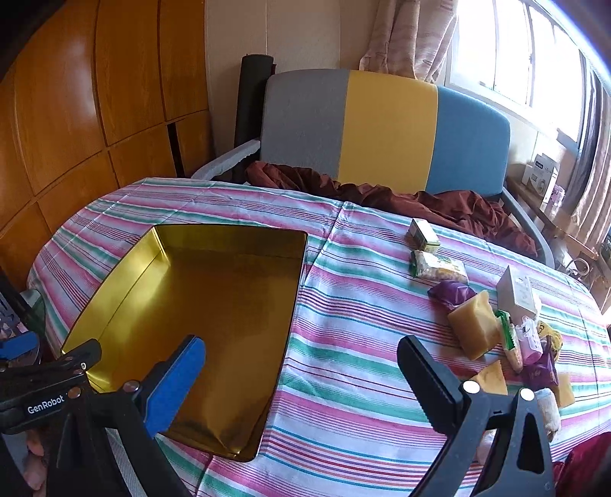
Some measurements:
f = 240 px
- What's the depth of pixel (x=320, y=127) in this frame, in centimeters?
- 85.1 cm
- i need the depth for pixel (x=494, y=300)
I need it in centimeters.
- 29.1 cm
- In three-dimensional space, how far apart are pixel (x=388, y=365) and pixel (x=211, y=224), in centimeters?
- 30.6 cm
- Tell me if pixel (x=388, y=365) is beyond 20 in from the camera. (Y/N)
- N
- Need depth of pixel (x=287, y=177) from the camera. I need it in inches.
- 23.8 in
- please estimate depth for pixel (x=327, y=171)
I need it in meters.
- 0.945 m
